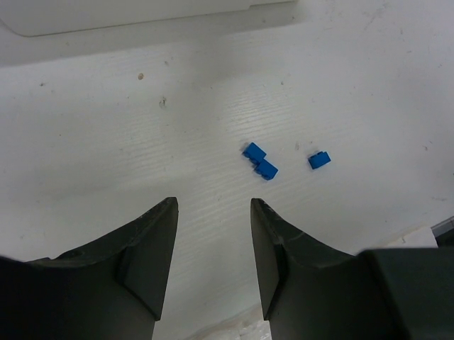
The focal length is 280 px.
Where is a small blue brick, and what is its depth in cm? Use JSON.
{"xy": [320, 159], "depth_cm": 24.2}
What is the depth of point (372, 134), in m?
0.269
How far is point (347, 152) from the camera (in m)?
0.258
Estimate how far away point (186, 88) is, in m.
0.228
